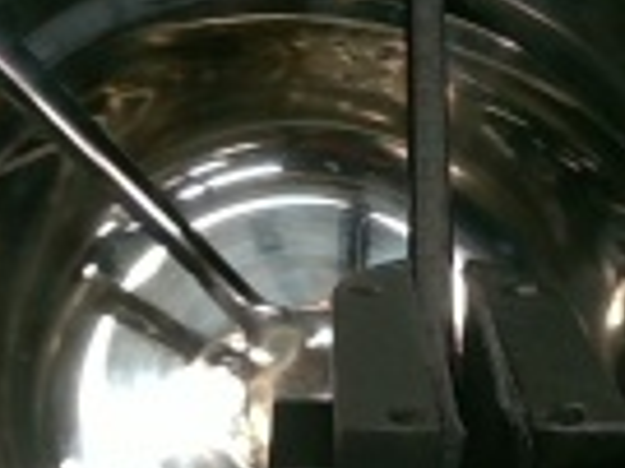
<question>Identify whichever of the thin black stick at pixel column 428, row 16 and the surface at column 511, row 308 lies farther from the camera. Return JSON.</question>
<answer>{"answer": "thin black stick at pixel column 428, row 16"}</answer>
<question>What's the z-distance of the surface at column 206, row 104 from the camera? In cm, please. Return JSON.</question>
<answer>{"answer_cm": 16.2}</answer>
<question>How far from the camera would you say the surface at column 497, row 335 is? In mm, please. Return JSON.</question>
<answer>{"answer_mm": 88}</answer>
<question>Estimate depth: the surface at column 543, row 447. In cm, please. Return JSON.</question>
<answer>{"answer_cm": 7.4}</answer>
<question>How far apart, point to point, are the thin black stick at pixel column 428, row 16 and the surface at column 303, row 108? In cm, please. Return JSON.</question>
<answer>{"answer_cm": 4.2}</answer>
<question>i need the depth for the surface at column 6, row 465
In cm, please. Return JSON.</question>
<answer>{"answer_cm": 14.6}</answer>
